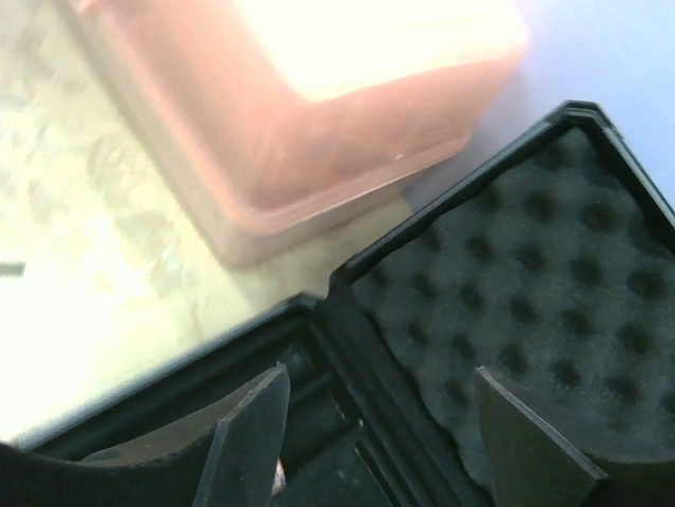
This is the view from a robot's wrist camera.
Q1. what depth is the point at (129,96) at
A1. 370 millimetres.

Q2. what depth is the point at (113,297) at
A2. 341 millimetres.

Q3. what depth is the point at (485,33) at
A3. 263 millimetres.

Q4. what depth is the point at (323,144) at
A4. 244 millimetres.

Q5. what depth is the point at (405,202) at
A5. 462 millimetres.

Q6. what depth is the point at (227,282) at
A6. 372 millimetres.

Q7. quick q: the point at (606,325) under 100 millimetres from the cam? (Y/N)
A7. N.

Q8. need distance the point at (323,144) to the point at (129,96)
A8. 207 millimetres.

